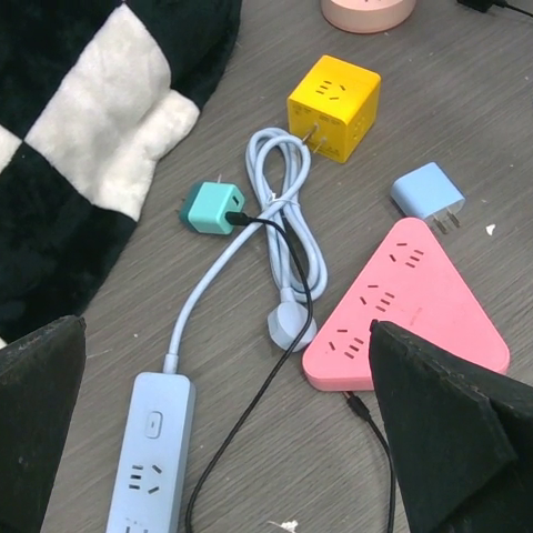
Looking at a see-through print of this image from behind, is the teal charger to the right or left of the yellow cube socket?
Right
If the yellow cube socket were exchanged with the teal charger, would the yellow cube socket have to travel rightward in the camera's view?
No
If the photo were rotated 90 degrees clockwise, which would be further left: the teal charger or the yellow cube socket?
The teal charger
